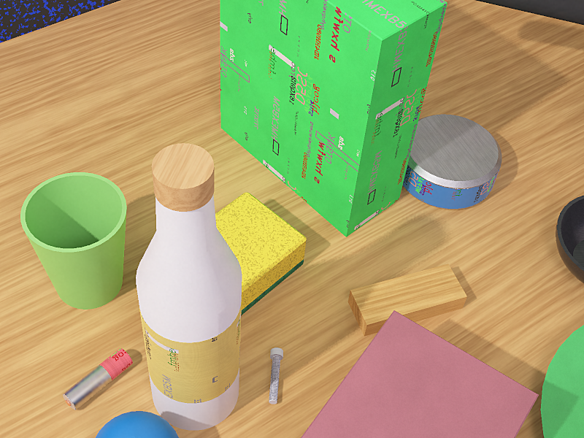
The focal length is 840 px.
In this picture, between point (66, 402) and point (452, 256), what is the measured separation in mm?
315

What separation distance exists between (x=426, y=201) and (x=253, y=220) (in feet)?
0.50

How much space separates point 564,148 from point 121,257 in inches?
16.15

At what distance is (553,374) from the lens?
59.0 centimetres

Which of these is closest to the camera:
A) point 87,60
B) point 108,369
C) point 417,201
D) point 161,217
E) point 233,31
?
point 161,217

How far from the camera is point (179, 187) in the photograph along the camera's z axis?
1.312 feet

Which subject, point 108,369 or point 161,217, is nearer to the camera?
point 161,217

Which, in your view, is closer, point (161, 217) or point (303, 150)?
point (161, 217)

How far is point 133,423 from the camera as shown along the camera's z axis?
0.51m

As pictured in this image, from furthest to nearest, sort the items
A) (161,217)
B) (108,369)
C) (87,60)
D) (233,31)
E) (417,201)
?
(87,60) > (417,201) > (233,31) > (108,369) > (161,217)

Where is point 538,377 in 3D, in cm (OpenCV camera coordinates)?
(17.8, 11.5, 61.1)

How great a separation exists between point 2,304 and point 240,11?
280mm

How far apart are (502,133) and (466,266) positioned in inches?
6.31

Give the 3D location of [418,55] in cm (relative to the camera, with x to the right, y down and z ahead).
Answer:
(8.6, -11.1, 57.1)

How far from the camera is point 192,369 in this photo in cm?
50.3

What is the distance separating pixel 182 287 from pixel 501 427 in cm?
20.9

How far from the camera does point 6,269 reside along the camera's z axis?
0.64 metres

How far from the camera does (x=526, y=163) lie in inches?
29.38

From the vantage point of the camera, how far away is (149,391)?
58.5cm

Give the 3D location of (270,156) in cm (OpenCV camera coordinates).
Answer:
(-1.8, -5.2, 70.7)

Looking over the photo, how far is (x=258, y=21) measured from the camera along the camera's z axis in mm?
619

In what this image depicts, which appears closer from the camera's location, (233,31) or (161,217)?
(161,217)

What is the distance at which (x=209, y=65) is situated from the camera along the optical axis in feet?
2.63
